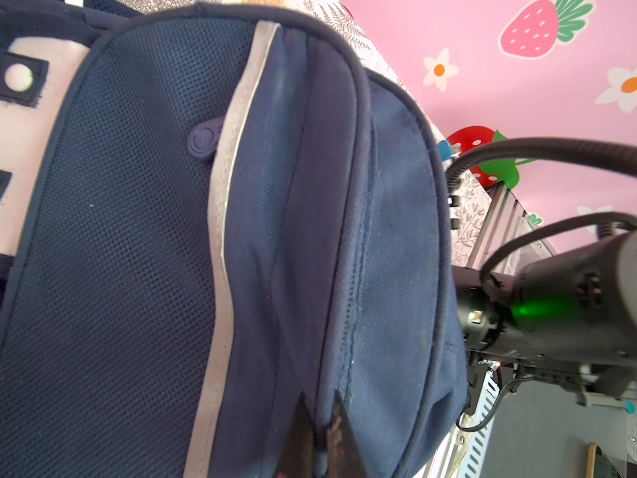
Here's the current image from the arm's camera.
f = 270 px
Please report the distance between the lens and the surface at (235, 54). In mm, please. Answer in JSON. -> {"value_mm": 117}
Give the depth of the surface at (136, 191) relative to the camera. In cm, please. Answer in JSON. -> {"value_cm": 12.6}
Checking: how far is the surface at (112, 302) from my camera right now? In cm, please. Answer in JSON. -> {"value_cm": 12.2}
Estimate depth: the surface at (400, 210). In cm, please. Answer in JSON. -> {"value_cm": 9.8}
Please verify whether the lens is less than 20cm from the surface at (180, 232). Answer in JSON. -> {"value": true}
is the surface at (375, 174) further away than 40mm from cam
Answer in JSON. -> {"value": true}
